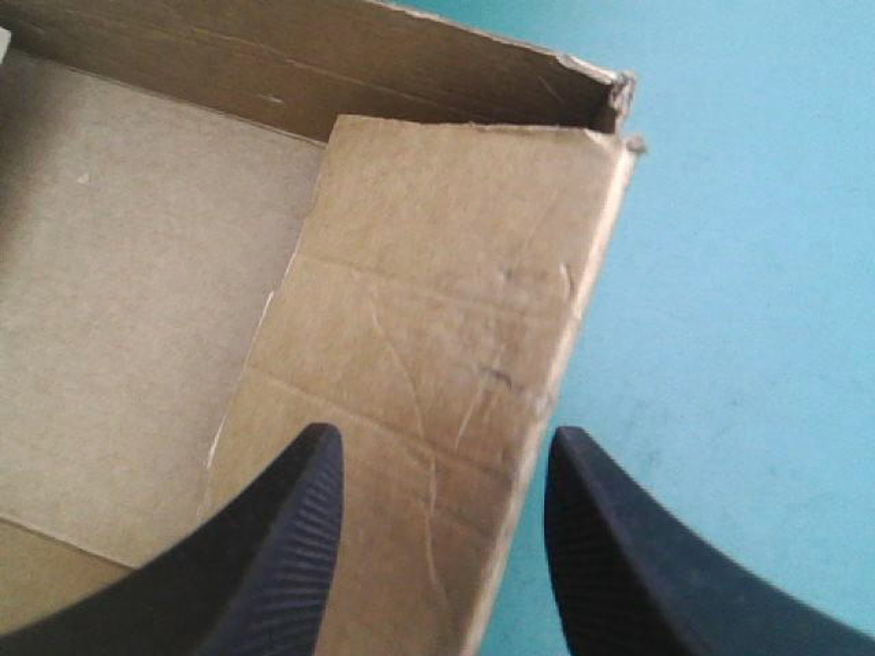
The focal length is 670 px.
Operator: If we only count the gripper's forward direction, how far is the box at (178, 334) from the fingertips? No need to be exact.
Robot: It's 0.13 m.
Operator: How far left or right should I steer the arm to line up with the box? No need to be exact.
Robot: That's 0.10 m to the left.
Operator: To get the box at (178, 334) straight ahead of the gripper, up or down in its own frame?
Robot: It's down.
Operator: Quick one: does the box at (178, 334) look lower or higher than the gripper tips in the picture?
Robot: In the picture, the box at (178, 334) appears higher than the gripper tips.
